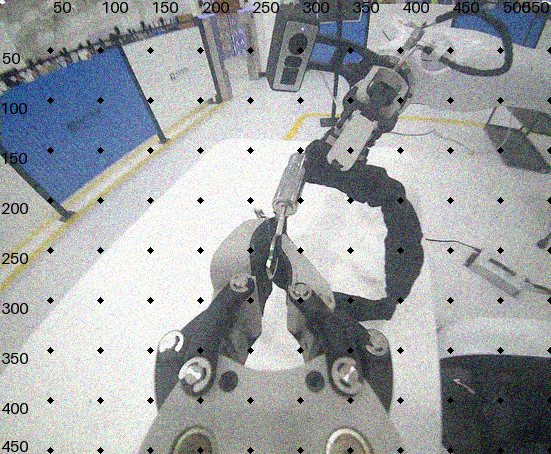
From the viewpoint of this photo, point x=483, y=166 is 5 feet away.
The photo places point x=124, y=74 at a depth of 7 feet.
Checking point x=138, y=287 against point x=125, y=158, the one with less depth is point x=138, y=287.
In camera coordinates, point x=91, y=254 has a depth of 5 feet.
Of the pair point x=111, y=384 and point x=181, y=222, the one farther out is point x=181, y=222.
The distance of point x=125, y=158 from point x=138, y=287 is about 9 feet.
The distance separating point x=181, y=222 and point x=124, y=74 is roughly 9 feet.
